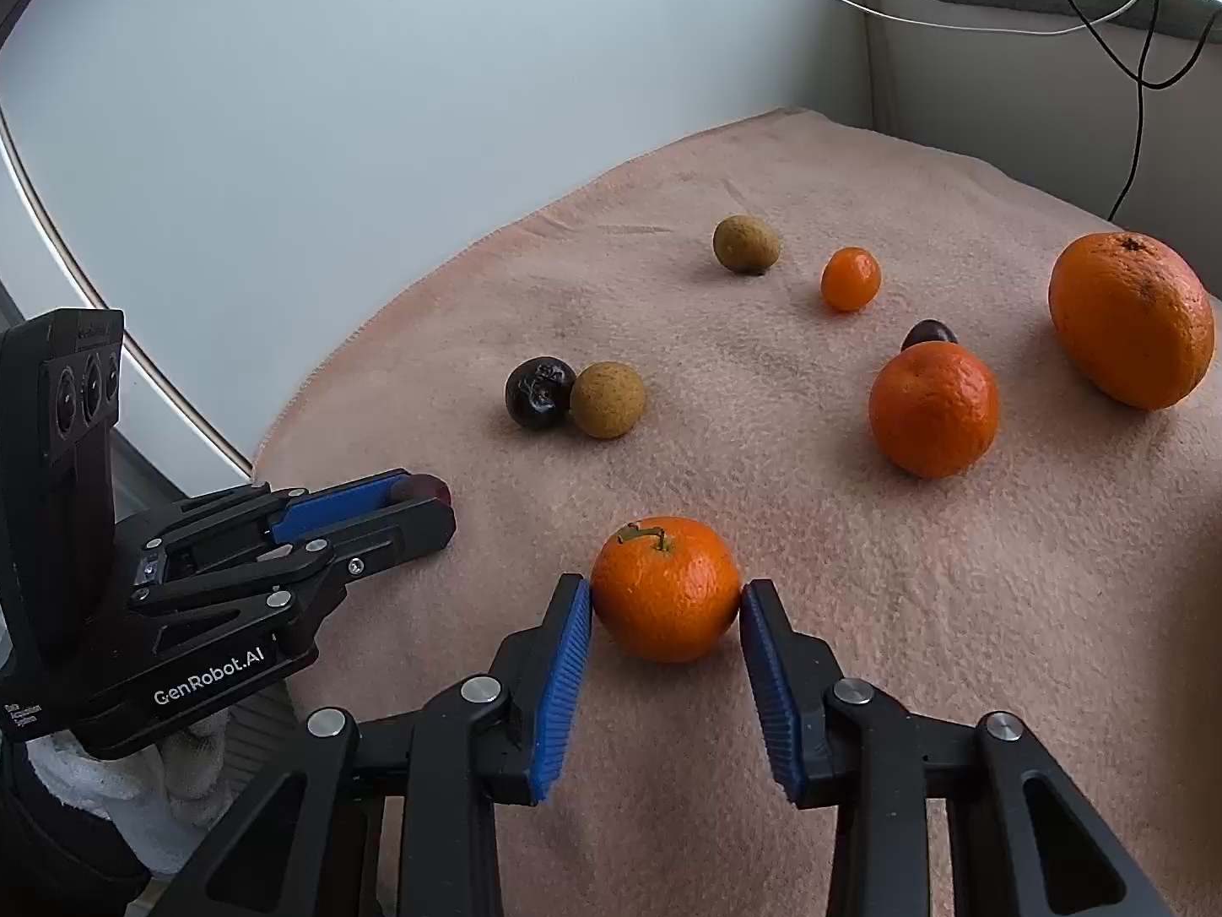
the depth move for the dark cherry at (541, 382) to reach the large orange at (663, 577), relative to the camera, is closer
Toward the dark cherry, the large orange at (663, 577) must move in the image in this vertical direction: up.
